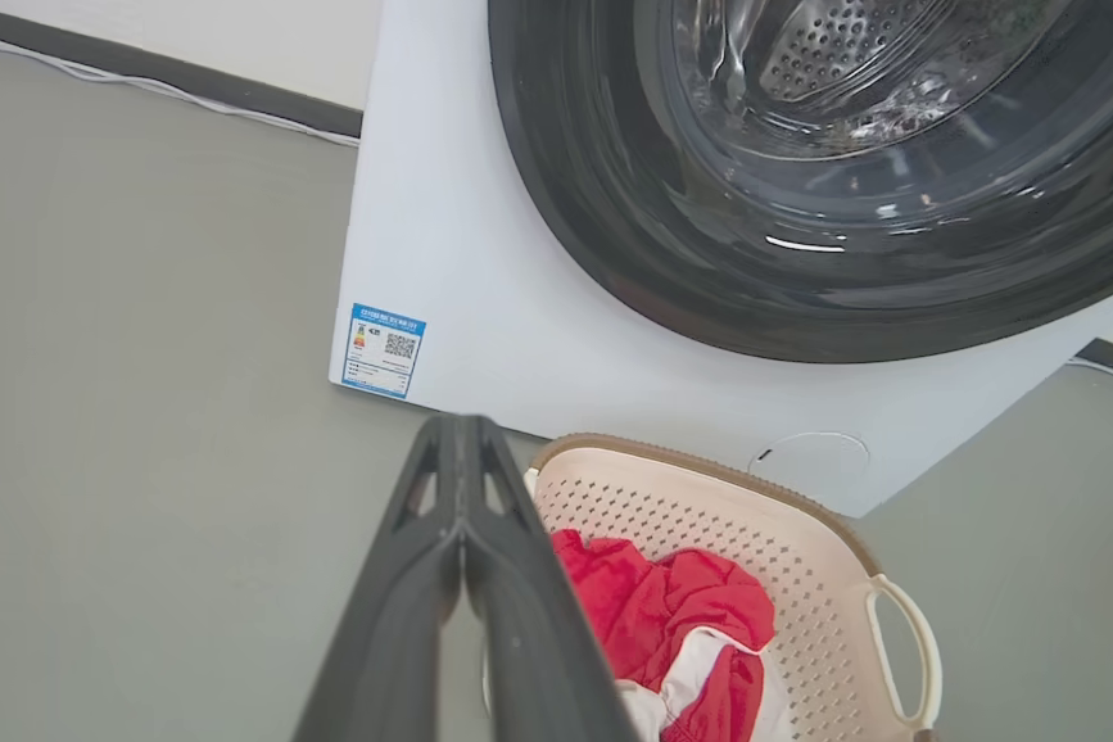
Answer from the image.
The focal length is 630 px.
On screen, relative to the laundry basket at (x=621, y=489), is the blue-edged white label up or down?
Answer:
up
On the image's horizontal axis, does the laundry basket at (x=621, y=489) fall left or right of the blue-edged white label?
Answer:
right
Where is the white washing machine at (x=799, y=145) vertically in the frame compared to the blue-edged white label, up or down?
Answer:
up
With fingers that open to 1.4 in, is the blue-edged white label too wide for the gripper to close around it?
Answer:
yes
